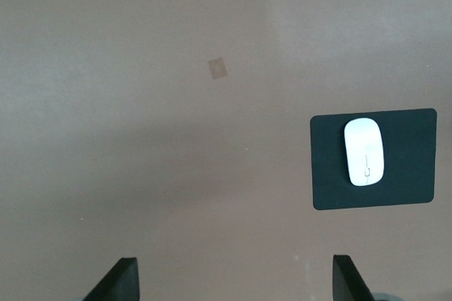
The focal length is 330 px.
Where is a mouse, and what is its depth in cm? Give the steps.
Pixel: (365, 151)
Endpoints: (360, 118), (368, 185)
Span in pixels = √((368 − 360)² + (185 − 118)²) = 67 px
Physical span ≈ 11.1 cm
Depth = focal length × physical span / span in pixels = 330 × 11.1 / 67 = 54.7 cm
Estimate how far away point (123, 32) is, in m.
0.50
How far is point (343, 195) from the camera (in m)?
0.56
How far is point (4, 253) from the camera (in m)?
0.57
